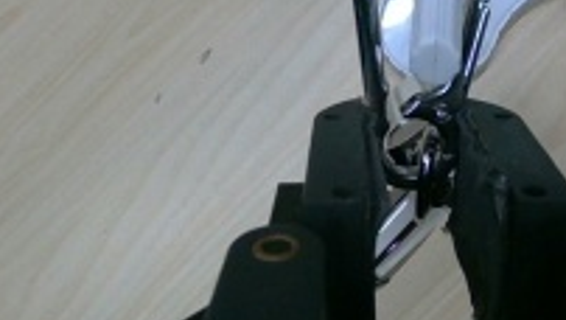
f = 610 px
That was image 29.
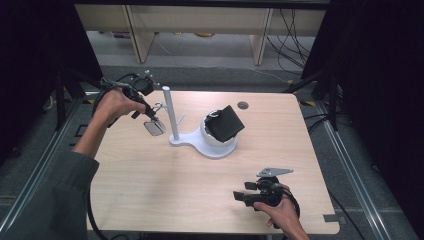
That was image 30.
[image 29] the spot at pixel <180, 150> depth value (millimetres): 327
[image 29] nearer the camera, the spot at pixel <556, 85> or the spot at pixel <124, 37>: spot at pixel <556, 85>
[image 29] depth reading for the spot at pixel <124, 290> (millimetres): 334
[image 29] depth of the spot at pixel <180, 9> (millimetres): 329
